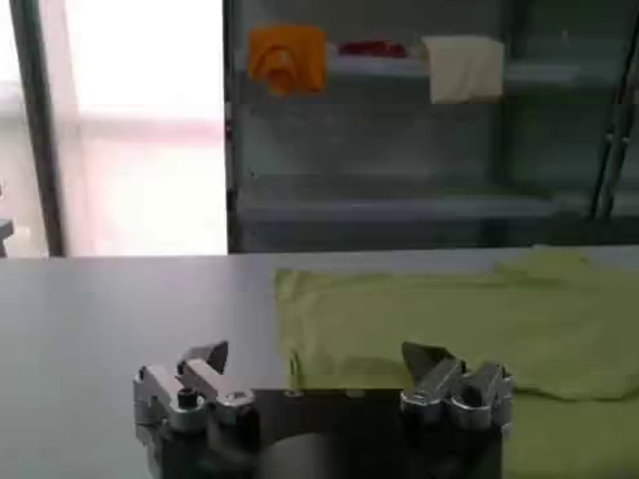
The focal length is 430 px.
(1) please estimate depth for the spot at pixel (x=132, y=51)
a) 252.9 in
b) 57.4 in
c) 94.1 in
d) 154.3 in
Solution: b
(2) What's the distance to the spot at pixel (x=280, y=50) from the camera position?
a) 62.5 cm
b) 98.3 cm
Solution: b
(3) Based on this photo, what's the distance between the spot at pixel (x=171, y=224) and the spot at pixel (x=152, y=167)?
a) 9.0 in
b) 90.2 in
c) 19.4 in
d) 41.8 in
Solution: a
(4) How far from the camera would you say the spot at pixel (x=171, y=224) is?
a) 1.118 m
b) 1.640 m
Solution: b
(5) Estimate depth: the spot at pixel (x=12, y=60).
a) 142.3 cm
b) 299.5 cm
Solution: a
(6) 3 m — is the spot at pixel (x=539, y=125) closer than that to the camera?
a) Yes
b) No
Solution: a
